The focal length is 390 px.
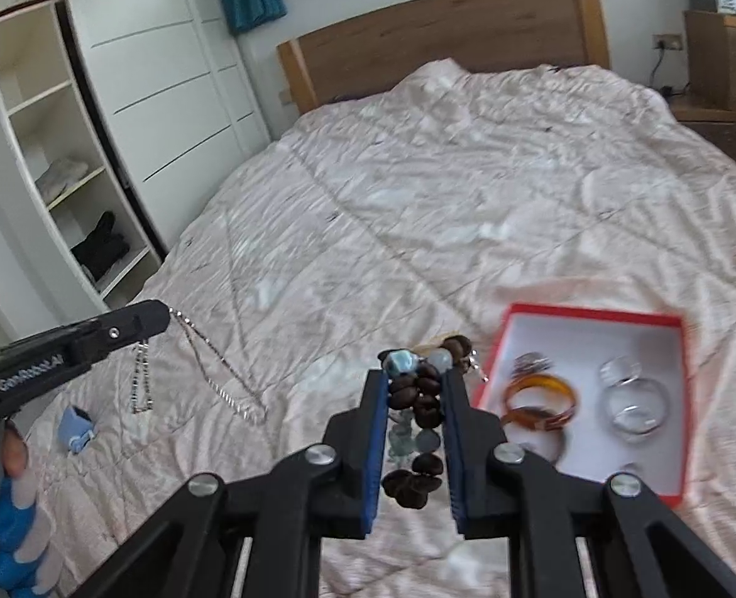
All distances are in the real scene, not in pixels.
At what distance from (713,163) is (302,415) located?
0.84m

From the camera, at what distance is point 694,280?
0.35m

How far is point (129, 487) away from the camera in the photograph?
0.43 meters

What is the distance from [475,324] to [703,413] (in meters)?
0.28

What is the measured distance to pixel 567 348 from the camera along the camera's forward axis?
0.38m

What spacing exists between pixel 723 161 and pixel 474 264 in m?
0.58

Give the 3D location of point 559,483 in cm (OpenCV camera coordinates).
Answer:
(3.8, 3.8, 6.5)

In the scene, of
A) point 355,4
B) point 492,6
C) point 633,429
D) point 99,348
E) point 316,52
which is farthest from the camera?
point 316,52

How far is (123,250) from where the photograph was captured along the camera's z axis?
4.332ft

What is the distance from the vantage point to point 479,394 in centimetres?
37.3

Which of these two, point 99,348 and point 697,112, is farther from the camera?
point 697,112

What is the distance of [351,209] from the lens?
2.690ft

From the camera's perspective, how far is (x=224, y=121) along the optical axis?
65.02 inches

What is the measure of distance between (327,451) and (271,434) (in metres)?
0.38

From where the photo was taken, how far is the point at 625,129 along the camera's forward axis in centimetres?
77.2

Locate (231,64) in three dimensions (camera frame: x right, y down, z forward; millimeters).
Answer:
(-755, -1202, 1662)

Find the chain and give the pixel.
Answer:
(219, 378)

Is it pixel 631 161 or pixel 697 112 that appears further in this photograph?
pixel 697 112
